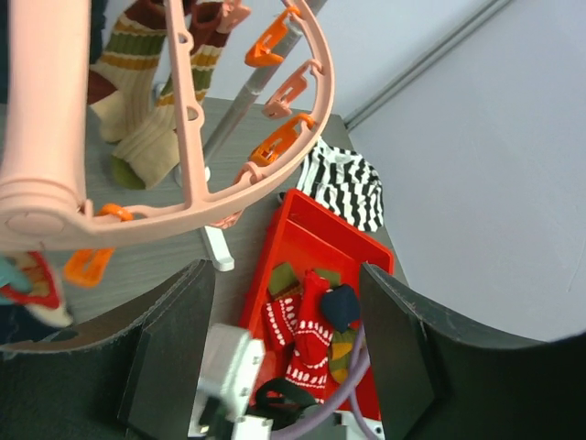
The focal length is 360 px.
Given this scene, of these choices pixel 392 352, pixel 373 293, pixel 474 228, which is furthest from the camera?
pixel 474 228

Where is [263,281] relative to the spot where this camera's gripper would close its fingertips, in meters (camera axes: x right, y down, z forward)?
(-0.046, 0.077, 0.427)

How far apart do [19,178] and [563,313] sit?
2.920ft

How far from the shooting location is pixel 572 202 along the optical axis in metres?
0.685

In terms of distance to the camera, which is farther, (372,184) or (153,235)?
(372,184)

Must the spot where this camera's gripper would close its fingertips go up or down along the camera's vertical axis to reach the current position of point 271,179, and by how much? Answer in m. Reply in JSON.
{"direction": "up", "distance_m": 0.041}

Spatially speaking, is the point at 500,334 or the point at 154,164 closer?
the point at 500,334

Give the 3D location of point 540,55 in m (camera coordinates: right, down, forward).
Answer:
(0.487, -0.328, 0.701)

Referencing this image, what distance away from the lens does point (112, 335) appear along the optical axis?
0.227 feet

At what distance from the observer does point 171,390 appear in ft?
0.302

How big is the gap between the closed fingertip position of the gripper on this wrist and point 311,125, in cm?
11.3

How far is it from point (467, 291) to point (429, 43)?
0.596 meters

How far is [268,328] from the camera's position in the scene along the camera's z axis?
2.021ft

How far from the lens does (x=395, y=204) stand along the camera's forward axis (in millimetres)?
986

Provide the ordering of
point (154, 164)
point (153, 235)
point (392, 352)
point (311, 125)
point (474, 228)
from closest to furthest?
point (392, 352)
point (153, 235)
point (311, 125)
point (154, 164)
point (474, 228)

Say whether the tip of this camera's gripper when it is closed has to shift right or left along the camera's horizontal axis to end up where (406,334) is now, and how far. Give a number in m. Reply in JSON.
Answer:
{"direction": "right", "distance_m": 0.030}

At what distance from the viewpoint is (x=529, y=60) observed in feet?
2.350

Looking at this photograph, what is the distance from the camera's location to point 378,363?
4.30 inches

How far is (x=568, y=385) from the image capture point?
0.134ft

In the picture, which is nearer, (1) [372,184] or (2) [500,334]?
(2) [500,334]

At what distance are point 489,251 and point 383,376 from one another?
82.0cm

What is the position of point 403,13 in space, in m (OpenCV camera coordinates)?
(0.221, -0.420, 0.718)

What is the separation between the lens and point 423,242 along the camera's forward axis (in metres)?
0.932

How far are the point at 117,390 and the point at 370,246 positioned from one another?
0.744 m

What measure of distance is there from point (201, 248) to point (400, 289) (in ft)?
1.791

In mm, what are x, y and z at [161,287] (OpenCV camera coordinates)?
(-40, 20, 107)

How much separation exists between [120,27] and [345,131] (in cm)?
74.4
